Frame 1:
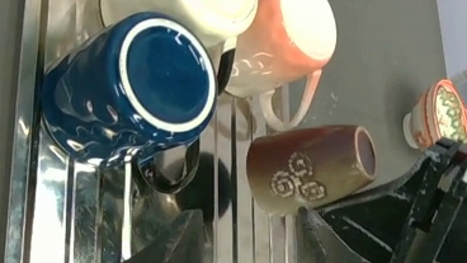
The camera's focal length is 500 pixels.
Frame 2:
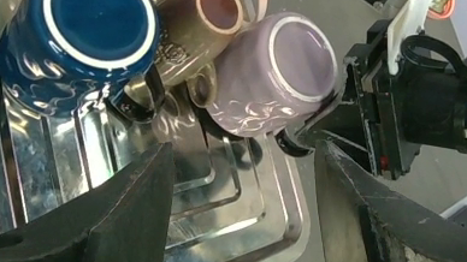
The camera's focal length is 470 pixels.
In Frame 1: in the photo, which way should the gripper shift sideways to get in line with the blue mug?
left
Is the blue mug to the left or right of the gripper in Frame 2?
left
